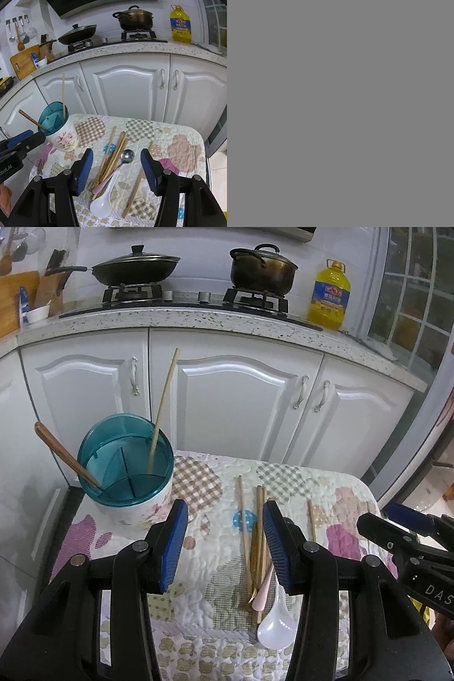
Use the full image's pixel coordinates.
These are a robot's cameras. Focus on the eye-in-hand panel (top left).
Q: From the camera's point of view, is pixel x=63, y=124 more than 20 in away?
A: No
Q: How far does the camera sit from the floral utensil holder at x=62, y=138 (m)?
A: 0.288 m
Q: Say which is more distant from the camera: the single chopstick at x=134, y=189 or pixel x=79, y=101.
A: Pixel x=79, y=101
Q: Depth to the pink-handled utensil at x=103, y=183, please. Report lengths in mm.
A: 230 mm
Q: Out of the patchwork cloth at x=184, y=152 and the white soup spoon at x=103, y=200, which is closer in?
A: The white soup spoon
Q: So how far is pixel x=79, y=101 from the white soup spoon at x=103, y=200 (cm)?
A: 61.5 cm
